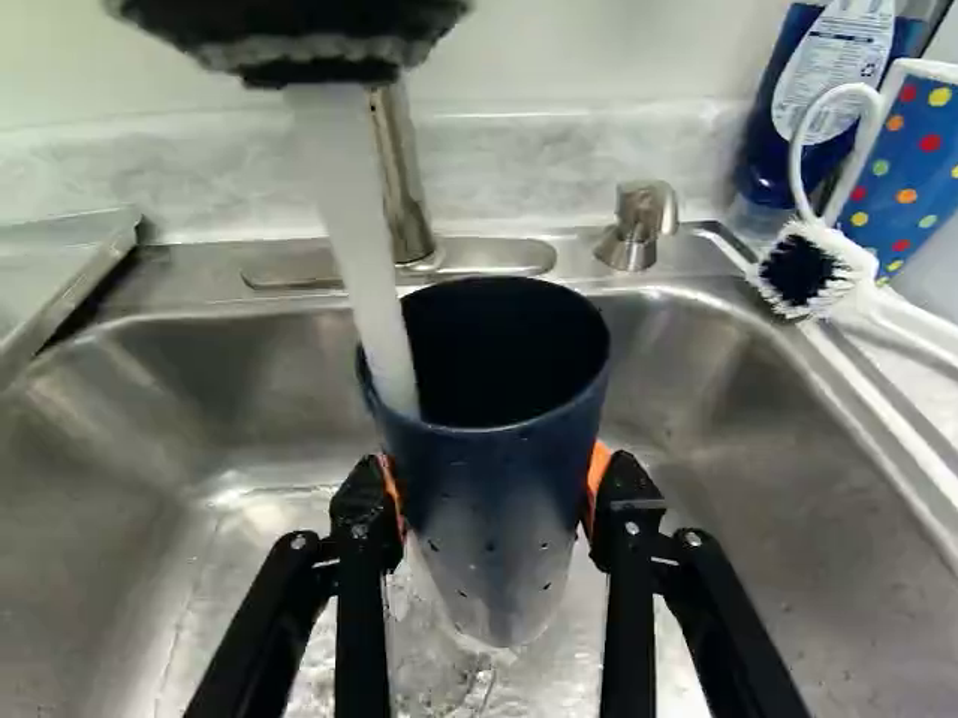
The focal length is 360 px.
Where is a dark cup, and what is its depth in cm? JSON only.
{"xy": [511, 350], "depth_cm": 13.3}
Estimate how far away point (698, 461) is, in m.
0.328
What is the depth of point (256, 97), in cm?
29.3
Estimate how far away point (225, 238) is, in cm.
33.8
